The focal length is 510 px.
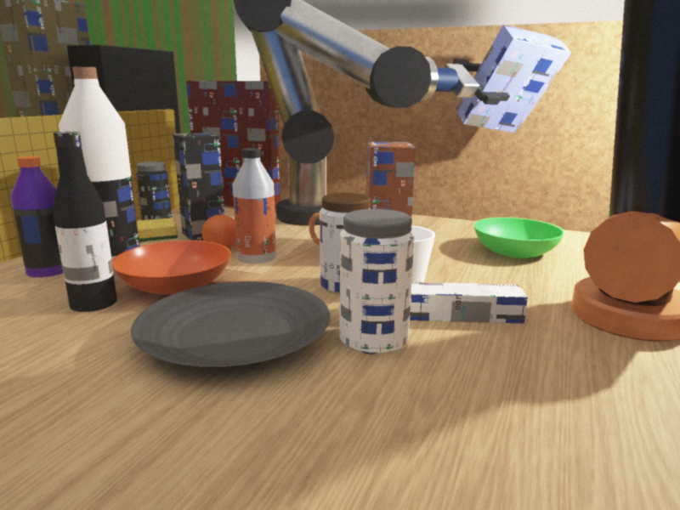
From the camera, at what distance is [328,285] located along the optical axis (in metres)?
0.735

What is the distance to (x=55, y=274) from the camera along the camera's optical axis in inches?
31.59

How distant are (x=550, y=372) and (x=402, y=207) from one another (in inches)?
16.22

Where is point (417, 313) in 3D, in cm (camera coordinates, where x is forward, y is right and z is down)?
(65.2, 10.0, 7.5)

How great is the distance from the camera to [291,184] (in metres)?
1.113

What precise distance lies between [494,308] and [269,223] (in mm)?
397

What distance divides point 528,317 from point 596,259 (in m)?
0.111

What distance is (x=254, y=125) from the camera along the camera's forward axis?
118.7cm

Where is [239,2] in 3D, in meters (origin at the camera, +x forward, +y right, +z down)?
(0.957, -0.190, -0.478)

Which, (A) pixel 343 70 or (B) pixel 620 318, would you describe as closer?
(B) pixel 620 318

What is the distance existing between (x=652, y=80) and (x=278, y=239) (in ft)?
2.173

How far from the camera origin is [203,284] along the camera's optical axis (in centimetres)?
72.4

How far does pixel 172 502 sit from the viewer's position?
1.205ft

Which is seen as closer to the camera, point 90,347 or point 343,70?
point 90,347

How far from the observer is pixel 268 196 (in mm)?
838

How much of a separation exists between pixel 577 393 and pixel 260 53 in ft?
2.804

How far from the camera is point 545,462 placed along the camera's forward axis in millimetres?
409

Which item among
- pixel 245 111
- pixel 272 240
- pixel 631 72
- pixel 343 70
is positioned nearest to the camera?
pixel 631 72

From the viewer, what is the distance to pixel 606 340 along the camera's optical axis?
60.8cm

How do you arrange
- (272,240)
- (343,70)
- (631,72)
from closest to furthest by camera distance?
(631,72)
(272,240)
(343,70)

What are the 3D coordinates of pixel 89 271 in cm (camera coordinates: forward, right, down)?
(66.0, -32.6, 2.2)

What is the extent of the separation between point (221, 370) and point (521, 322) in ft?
1.237

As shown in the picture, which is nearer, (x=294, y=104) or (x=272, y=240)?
(x=272, y=240)
